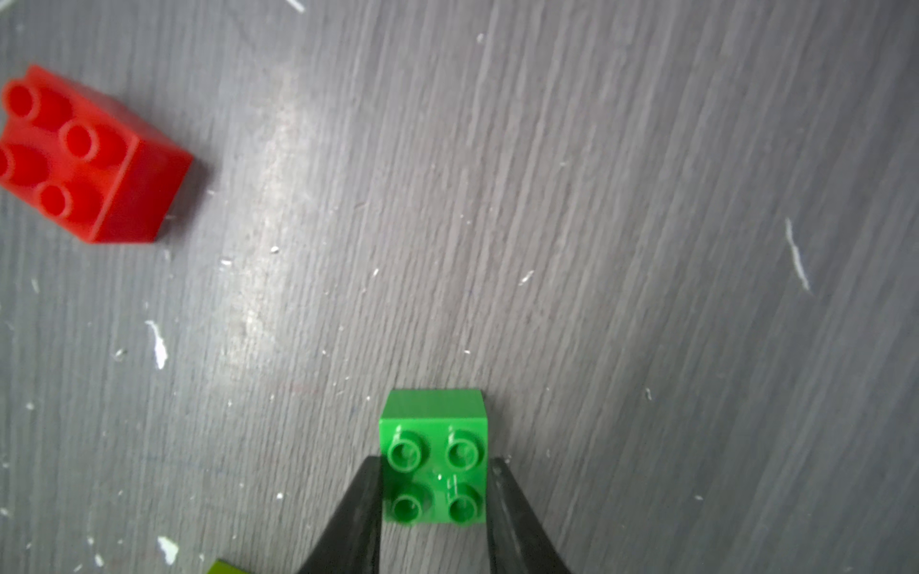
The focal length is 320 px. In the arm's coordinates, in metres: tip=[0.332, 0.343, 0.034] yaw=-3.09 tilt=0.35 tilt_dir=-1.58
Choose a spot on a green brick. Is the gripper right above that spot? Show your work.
Green brick: at (432, 423)
Going straight down, the gripper lands at: (449, 472)
Error right in the image ≈ -0.005 m
Error up in the image ≈ 0.016 m
Image right, in the arm's axes = (cos(yaw), sin(yaw)) = (cos(-3.09), sin(-3.09)) = (-0.999, -0.052)
Image up, in the arm's axes = (-sin(yaw), cos(yaw)) = (0.052, -0.999)
Move = error right * image right + error up * image up = -0.005 * (-0.999, -0.052) + 0.016 * (0.052, -0.999) = (0.006, -0.016) m
Target = tip + move = (0.332, 0.343) + (0.006, -0.016) = (0.338, 0.327) m
Length of the move = sqrt(0.006^2 + (-0.016)^2) = 0.017 m
Lined up (within 0.02 m)? 0.017 < 0.02, so yes
